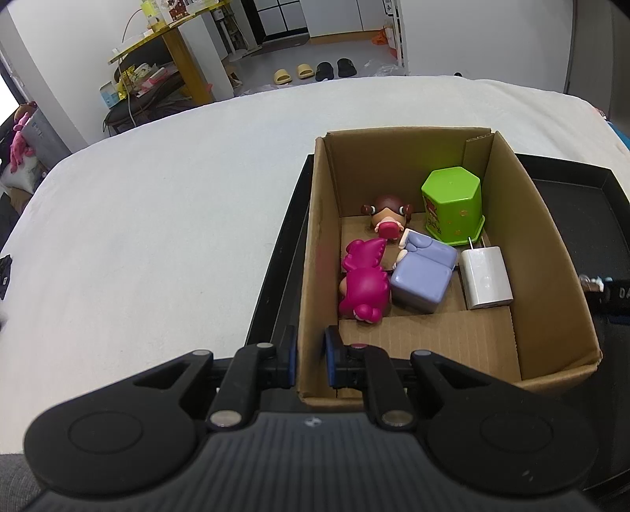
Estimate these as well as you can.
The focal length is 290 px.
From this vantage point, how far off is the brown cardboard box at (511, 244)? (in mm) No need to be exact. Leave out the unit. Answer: 182
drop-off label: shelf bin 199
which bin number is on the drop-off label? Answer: bin 199
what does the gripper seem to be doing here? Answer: it seems to be putting small toys and other items into a cardboard box, or taking them out.
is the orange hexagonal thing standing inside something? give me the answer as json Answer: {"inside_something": true, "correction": "the hexagonal thing is bright green, not orange"}
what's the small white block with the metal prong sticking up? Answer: a plug-in power adapter
